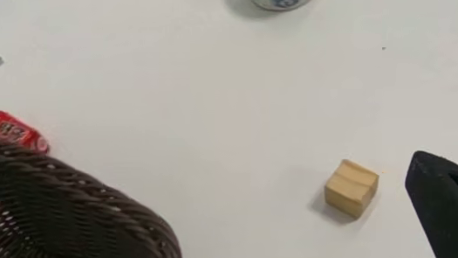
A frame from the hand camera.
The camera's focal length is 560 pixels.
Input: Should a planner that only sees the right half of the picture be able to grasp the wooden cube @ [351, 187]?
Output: yes
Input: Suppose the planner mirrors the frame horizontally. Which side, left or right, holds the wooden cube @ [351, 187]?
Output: left
